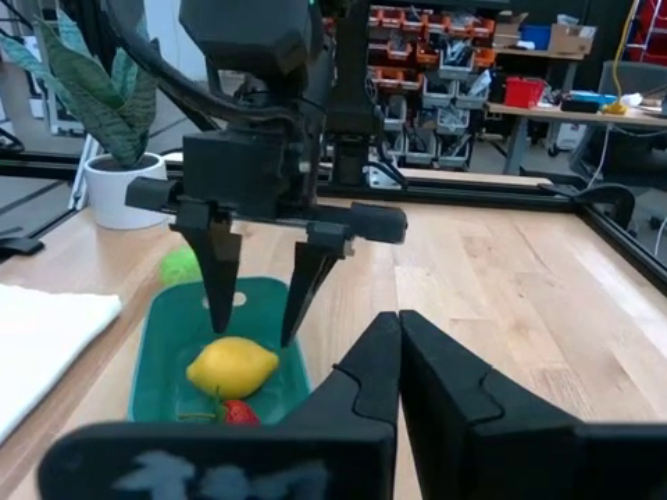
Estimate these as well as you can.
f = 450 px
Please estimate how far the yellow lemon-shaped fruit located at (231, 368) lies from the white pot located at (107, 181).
357mm
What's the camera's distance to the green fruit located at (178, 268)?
433mm
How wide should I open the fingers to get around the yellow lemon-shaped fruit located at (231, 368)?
46mm
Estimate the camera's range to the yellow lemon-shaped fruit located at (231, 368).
306mm
